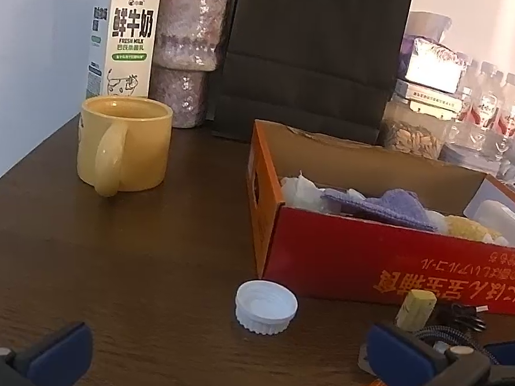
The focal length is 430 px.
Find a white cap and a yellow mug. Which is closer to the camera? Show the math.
White cap: at (264, 307), depth ≈ 27.7 cm
Yellow mug: at (122, 131), depth ≈ 37.9 cm
Compare the depths: 27.7 < 37.9
Closer to the camera: white cap
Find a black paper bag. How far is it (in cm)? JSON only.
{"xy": [319, 22], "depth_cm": 57.9}
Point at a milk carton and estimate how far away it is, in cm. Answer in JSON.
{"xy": [125, 8], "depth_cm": 51.3}
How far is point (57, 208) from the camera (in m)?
0.376
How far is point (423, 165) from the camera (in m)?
0.512
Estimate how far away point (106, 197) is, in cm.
38.9
